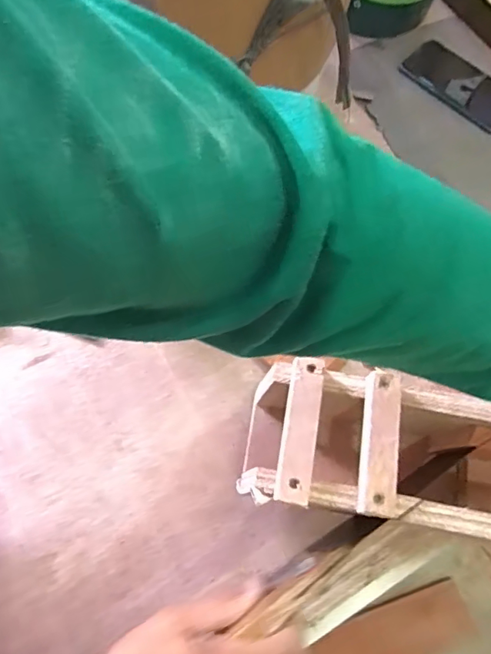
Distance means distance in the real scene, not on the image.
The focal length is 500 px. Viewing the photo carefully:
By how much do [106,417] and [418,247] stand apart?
396 millimetres

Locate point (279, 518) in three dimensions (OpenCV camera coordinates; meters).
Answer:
(0.032, 0.190, 0.502)

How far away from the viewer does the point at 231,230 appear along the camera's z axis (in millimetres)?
158

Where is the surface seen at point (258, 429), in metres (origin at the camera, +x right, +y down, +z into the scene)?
(0.010, 0.098, 0.479)

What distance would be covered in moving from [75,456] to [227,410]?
0.537 feet

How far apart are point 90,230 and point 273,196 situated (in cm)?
6.8

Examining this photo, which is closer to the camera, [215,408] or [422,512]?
[422,512]

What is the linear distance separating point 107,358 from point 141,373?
0.136 ft

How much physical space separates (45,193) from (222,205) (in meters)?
0.055

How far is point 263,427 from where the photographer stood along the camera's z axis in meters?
0.478

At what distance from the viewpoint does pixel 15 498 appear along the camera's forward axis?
48.2 centimetres

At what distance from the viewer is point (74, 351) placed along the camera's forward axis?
53.5cm

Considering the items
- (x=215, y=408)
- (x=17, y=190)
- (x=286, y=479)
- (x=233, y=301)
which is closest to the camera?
(x=17, y=190)

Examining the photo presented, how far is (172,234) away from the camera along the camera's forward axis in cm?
14.0

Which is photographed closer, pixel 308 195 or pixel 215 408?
pixel 308 195

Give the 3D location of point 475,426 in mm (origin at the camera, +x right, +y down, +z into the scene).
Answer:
(176, 78, 409)

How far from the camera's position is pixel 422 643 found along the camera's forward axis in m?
0.774

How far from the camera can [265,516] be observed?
50.2cm

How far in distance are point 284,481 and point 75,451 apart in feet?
0.833

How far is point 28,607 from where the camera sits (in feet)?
1.485

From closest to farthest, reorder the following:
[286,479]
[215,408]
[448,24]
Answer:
[286,479]
[215,408]
[448,24]

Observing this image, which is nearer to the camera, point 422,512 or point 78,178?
point 78,178

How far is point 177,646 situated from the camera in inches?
11.99
